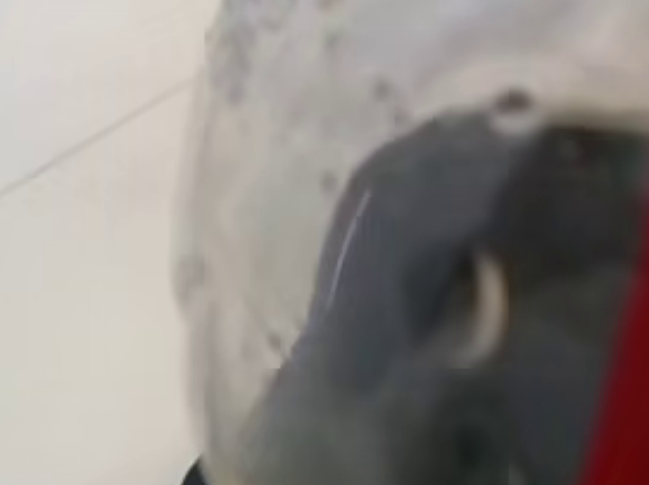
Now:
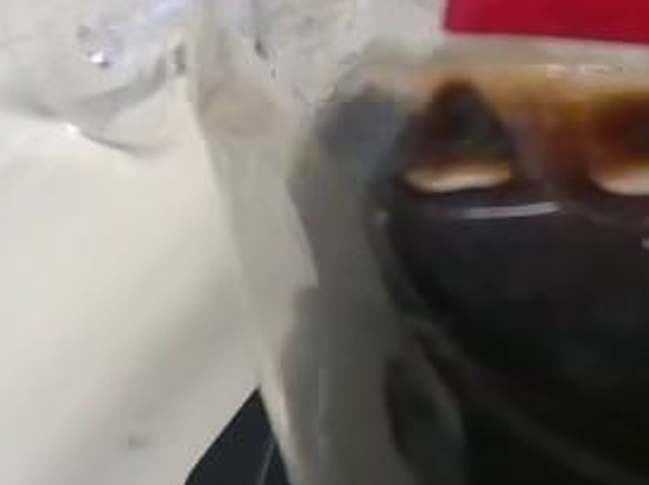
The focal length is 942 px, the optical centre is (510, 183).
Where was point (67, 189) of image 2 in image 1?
hidden
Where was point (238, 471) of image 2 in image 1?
on the gripper
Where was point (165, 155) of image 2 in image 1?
hidden
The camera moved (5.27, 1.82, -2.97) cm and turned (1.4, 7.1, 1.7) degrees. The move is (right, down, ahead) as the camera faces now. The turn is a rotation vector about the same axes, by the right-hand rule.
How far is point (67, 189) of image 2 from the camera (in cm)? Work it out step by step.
Same point in image 1: hidden, so can't triangulate
Depth: about 28.7 cm
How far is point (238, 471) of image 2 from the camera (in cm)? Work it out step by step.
Same point in image 1: it moves with the camera, so can't triangulate
Depth: about 6.9 cm
